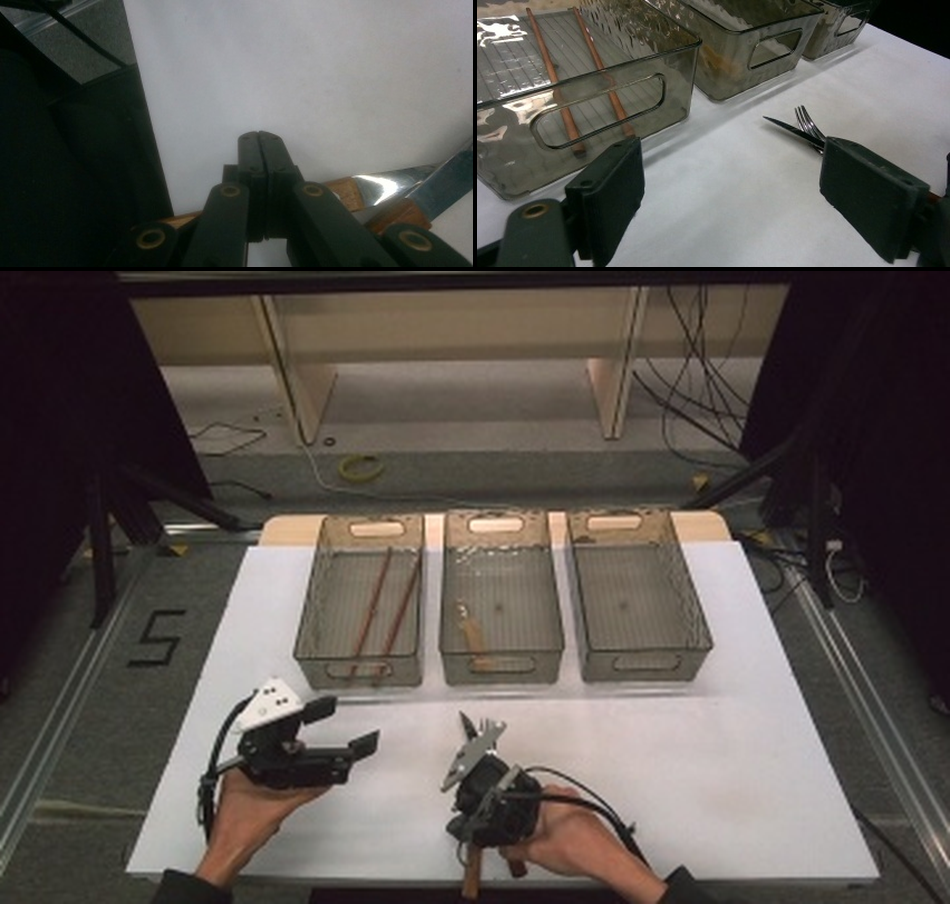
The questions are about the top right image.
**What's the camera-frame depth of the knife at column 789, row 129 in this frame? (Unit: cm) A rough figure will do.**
In this image, the depth of the knife at column 789, row 129 is roughly 23 centimetres.

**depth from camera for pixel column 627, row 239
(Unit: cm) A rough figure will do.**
From the viewpoint of this photo, pixel column 627, row 239 is 15 centimetres away.

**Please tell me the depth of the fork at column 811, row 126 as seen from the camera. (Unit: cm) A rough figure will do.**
The distance from the camera to the fork at column 811, row 126 is 24 centimetres.

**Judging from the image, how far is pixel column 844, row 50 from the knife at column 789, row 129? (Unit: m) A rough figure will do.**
In the real scene, pixel column 844, row 50 and the knife at column 789, row 129 are separated by 0.25 metres, point to point.

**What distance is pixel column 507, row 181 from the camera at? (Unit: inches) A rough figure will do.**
Measured from the camera, pixel column 507, row 181 is 6 inches away.

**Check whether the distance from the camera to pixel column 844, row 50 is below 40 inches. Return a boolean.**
True

